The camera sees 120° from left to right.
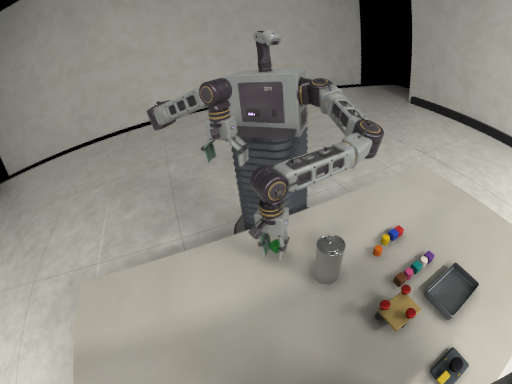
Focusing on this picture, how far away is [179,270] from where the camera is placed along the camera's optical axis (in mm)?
741

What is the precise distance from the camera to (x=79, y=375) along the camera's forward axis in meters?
0.41

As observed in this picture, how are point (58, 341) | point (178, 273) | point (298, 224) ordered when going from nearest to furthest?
1. point (178, 273)
2. point (298, 224)
3. point (58, 341)

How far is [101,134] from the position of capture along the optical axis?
5092mm

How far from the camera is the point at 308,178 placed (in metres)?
0.62

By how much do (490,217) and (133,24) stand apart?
6414 mm

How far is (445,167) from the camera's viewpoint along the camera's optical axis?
2465mm

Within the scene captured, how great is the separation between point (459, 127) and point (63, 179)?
7.53 meters

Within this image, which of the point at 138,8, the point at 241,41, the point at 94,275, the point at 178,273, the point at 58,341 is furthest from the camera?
the point at 241,41

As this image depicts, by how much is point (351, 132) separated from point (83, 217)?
2831mm

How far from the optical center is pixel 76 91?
170.09 inches

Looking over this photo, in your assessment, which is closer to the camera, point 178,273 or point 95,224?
point 178,273

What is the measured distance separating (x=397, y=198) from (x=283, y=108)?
0.63 meters

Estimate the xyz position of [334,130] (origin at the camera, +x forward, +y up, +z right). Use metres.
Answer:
(3.640, 0.967, 1.235)

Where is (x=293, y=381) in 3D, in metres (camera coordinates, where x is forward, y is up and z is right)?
(0.431, -0.425, 0.084)

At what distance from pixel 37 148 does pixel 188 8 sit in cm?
509.3

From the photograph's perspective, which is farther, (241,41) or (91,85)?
(241,41)

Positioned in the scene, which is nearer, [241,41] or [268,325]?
[268,325]

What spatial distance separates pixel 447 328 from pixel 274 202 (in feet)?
1.96

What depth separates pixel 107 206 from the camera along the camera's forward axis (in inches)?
97.30

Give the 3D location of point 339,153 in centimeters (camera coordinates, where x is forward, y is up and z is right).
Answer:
(62.7, 10.3, 22.4)

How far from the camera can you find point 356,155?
2.152ft

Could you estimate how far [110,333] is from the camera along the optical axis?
0.54 metres
